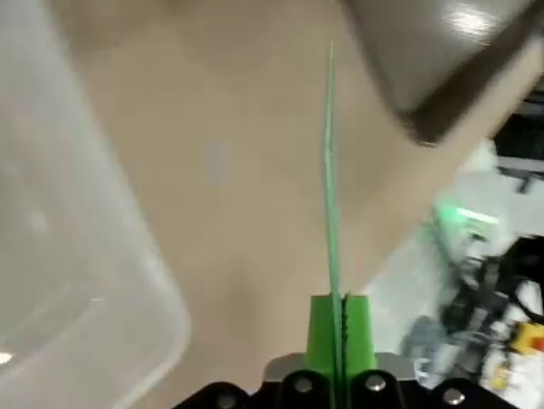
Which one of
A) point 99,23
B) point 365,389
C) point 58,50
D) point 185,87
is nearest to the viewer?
point 365,389

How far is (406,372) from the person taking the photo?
11.4cm

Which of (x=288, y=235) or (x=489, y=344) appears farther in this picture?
(x=489, y=344)

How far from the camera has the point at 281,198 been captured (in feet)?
1.728

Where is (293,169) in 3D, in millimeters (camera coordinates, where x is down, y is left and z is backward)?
(-37, -22, -531)

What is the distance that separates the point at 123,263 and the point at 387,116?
399 mm

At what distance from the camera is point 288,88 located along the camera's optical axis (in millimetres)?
512

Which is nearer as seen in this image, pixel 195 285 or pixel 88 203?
pixel 88 203

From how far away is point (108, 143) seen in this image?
397 millimetres

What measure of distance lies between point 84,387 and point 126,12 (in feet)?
0.951

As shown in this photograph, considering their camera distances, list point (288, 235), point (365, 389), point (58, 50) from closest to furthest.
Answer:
1. point (365, 389)
2. point (58, 50)
3. point (288, 235)

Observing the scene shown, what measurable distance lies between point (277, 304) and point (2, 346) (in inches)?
11.33

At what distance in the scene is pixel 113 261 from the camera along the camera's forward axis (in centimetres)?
38.3

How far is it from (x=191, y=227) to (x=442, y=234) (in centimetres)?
68.5

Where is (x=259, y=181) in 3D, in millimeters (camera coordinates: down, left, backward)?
(-22, 13, -503)

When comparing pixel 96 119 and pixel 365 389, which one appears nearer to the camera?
pixel 365 389

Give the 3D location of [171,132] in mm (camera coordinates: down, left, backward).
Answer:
(-61, 87, -433)

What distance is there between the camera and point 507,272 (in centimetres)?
116.6

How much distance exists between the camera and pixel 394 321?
0.935 meters

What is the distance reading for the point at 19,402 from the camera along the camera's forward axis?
13.19 inches

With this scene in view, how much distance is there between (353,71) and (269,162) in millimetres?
160

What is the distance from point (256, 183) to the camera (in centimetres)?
50.2

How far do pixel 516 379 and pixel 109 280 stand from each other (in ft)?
4.267
